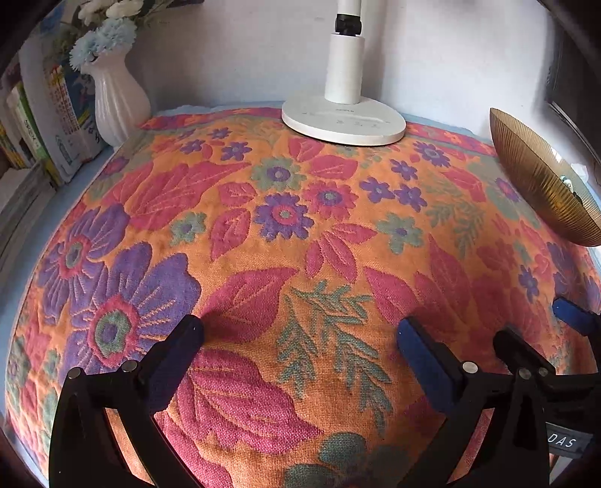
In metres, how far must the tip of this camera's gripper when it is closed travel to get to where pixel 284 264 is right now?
0.028

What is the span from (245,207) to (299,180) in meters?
0.049

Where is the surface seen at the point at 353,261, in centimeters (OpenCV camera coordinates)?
(3.3, 0.6, 13.2)

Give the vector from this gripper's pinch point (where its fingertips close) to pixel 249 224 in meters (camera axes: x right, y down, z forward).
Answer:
(-0.031, -0.052, 0.018)

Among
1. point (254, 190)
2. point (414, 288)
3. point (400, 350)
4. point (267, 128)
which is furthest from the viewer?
point (267, 128)

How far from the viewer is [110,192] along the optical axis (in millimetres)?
173

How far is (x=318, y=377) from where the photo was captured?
0.310ft

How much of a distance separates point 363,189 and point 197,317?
147mm

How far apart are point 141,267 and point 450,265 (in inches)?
7.99

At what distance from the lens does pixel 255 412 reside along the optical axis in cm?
8.4

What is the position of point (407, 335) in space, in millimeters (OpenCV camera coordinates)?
(50, 39, 93)

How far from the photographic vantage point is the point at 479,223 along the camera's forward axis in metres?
0.153

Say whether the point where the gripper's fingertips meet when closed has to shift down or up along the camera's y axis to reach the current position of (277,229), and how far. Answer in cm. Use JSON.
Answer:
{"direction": "up", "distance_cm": 4.8}

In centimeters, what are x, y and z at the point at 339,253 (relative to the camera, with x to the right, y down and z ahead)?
(2.5, 0.1, 13.5)

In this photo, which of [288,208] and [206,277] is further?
[288,208]

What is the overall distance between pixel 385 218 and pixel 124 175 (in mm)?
260

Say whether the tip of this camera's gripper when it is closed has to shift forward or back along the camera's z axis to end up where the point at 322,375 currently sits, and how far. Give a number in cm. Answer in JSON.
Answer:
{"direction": "back", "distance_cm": 3.6}

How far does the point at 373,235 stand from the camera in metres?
0.143

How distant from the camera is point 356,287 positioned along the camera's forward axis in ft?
0.400

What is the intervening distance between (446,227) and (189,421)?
204 millimetres

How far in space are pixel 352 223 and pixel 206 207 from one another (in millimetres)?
104

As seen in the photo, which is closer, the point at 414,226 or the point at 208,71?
the point at 414,226

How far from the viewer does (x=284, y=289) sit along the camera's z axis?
4.79 inches

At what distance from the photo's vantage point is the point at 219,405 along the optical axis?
0.277 feet

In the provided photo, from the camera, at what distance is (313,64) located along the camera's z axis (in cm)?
27.6

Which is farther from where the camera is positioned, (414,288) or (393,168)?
(393,168)

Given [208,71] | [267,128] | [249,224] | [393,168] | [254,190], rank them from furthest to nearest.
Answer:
1. [208,71]
2. [267,128]
3. [393,168]
4. [254,190]
5. [249,224]
